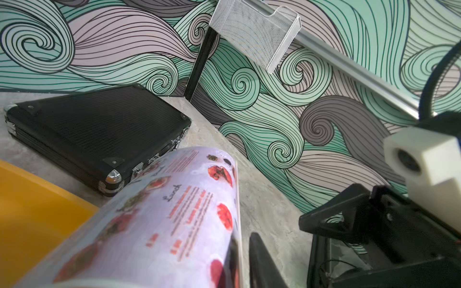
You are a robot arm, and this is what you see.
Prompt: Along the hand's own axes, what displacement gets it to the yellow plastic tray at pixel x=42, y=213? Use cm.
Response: left: 24.6 cm, down: 8.2 cm, forward: 9.1 cm

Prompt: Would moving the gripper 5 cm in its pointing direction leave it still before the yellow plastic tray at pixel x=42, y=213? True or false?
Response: true

